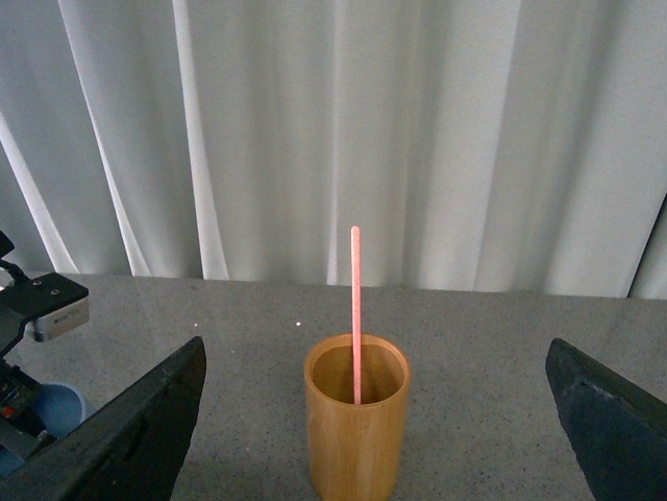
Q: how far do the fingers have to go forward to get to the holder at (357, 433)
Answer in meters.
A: about 0.117 m
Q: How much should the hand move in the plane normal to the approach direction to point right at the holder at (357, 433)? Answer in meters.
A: 0.009 m right; 0.189 m down
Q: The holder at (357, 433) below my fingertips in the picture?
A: yes
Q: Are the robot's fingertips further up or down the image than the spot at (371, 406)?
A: up
